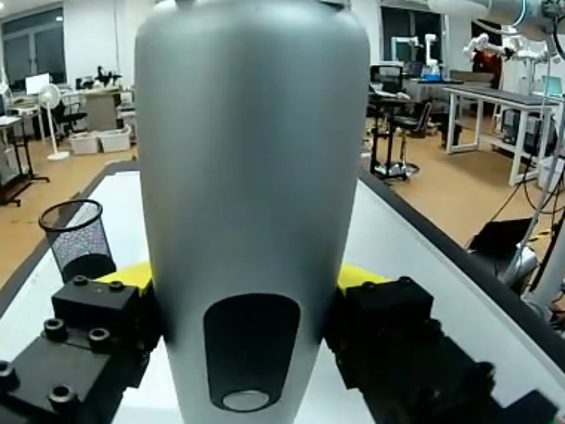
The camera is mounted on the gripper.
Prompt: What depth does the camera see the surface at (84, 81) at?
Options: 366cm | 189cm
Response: 366cm

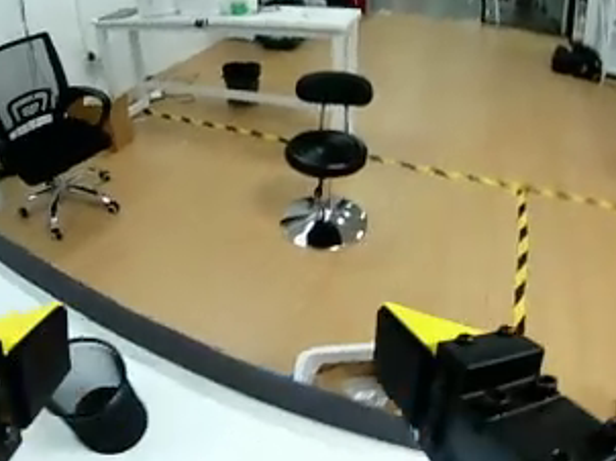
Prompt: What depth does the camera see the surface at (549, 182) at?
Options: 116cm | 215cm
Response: 215cm

